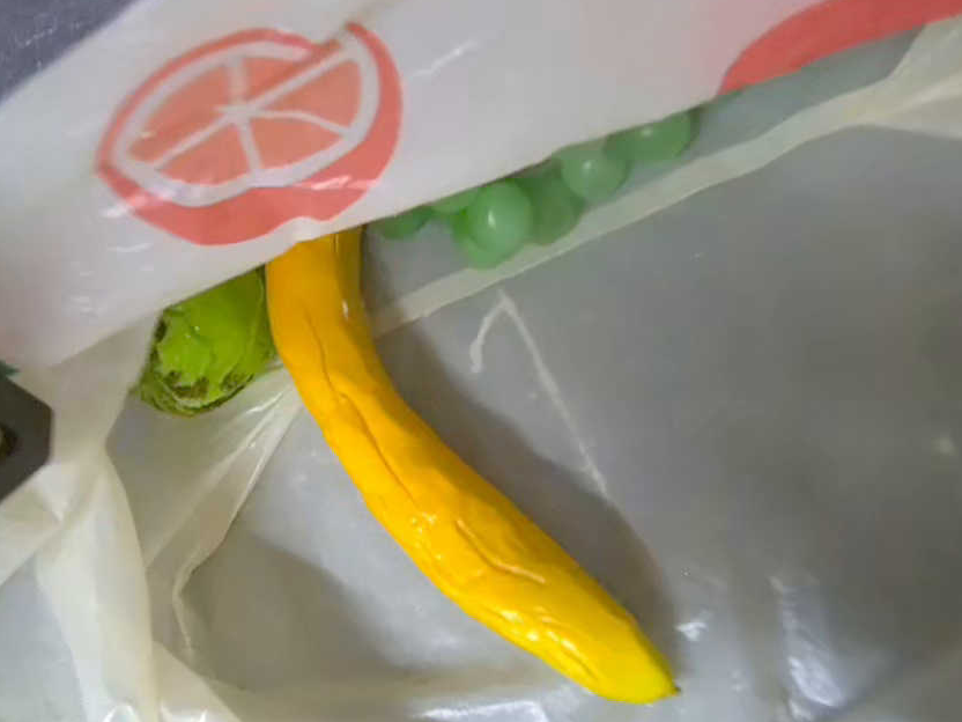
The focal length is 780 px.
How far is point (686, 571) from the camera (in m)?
0.193
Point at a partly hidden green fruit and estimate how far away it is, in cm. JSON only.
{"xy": [495, 221], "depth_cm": 20.6}
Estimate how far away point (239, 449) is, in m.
0.257
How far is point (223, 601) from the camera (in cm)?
25.6
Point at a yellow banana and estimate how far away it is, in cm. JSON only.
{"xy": [480, 549], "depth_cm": 18.8}
